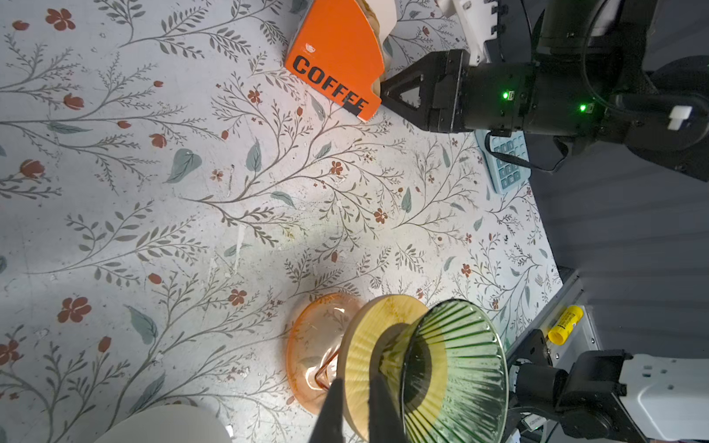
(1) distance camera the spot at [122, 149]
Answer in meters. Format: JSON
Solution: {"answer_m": 0.231}
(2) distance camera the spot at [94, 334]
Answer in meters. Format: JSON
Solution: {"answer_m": 0.205}
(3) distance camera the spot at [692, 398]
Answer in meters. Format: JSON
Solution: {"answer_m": 0.270}
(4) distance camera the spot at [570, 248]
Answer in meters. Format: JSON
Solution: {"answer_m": 0.609}
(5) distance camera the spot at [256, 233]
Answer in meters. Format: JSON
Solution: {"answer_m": 0.275}
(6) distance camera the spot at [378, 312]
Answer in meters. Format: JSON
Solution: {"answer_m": 0.215}
